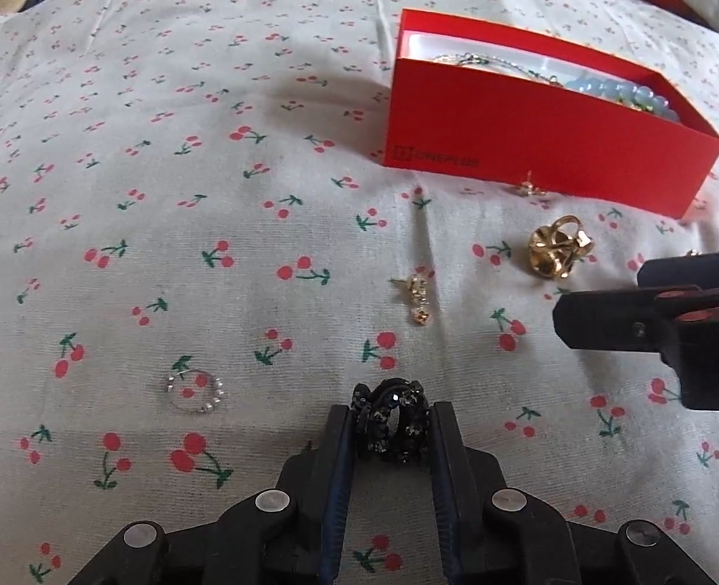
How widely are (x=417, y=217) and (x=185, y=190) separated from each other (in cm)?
10.3

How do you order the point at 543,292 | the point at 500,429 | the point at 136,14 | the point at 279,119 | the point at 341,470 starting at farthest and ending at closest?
the point at 136,14 → the point at 279,119 → the point at 543,292 → the point at 500,429 → the point at 341,470

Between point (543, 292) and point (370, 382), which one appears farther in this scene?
point (543, 292)

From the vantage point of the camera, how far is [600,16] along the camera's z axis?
400 mm

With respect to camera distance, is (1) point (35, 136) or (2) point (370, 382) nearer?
(2) point (370, 382)

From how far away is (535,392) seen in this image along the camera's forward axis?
0.429 feet

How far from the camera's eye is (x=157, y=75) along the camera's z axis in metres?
0.27

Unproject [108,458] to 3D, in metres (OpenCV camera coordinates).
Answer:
(-0.078, 0.050, 0.110)

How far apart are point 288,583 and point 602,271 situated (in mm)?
173

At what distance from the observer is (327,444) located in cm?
9.9

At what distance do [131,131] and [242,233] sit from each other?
119 mm

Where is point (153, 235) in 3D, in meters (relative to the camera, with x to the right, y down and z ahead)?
(-0.085, -0.023, 0.163)

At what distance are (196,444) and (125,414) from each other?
0.03m

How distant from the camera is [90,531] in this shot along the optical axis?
0.09 m

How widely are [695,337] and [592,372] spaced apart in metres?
0.07

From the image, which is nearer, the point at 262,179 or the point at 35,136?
the point at 262,179

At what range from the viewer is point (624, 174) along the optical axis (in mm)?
190

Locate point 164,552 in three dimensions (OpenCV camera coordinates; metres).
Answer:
(-0.037, 0.047, 0.063)

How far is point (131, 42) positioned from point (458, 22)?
0.29 metres

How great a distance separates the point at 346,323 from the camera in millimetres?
147

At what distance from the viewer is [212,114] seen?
0.22 metres

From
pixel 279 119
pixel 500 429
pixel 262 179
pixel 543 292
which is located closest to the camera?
pixel 500 429

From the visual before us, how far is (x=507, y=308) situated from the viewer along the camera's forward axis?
15.4 centimetres
